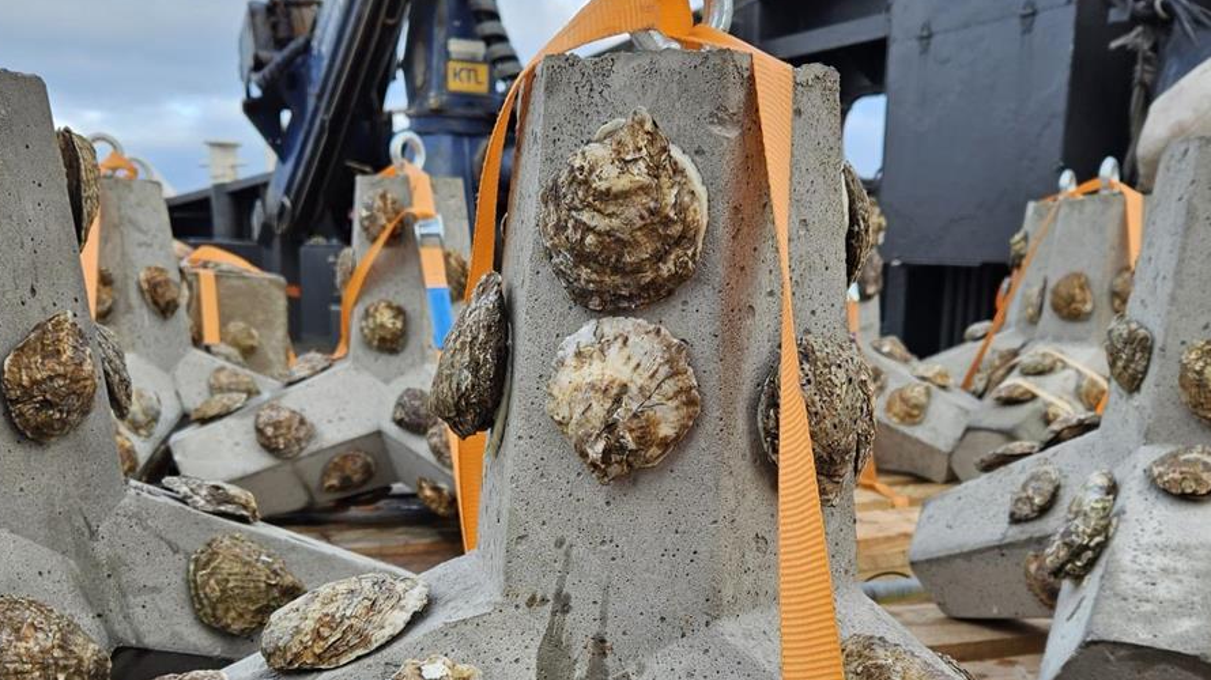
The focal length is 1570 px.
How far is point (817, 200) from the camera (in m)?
0.824
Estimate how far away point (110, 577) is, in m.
1.018
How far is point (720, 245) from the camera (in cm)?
79.0
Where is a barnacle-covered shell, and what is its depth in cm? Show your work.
Position in the image: (625, 216)
Edges: (600, 309), (647, 112)
Apparent span = √((647 − 600)² + (309 − 112)²) = 203 px
Real span ≈ 10.0 cm
Depth = focal length × real span / apparent span = 1570 × 10.0 / 203 = 77.3 cm
